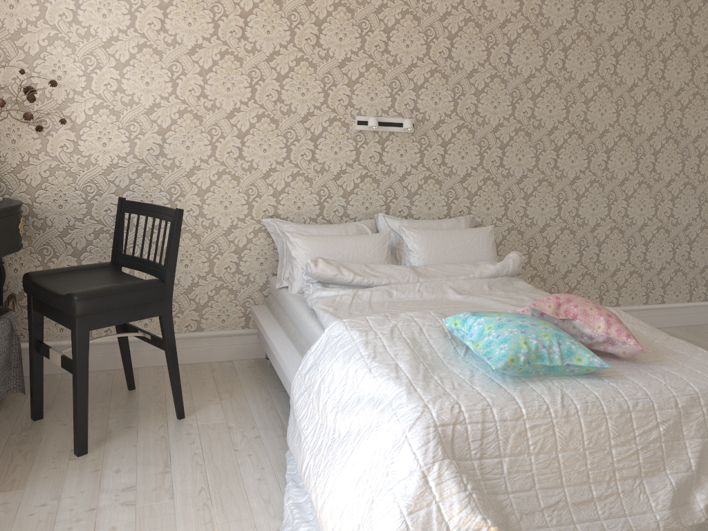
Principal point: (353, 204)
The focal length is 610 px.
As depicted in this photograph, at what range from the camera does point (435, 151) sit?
11.0ft

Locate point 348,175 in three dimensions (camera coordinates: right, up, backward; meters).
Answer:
(-0.03, 0.15, -3.21)

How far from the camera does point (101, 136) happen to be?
2.79 m

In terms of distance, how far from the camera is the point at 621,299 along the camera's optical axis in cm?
390

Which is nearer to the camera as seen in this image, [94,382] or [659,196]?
[94,382]

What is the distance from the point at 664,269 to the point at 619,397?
2679 mm

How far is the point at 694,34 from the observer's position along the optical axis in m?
3.84

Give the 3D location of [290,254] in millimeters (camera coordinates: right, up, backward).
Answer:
(-297, -235, -2862)

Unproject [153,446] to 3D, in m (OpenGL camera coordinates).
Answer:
(-0.73, -0.89, -2.24)

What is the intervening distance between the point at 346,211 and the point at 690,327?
8.38 ft

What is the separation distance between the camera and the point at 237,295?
309 centimetres

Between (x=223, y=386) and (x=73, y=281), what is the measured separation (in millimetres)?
857

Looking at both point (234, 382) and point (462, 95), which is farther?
point (462, 95)

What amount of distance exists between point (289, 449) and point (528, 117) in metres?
2.30

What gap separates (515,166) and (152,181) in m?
2.00

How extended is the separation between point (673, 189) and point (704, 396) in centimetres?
254

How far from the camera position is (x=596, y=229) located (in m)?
3.77

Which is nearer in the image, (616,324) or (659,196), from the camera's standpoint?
(616,324)

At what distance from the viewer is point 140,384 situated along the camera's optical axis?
2.77 metres

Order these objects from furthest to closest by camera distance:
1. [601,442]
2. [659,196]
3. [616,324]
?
[659,196] → [616,324] → [601,442]

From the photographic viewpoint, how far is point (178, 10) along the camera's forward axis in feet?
9.31

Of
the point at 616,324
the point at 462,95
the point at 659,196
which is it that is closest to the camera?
the point at 616,324

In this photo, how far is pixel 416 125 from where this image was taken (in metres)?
3.30
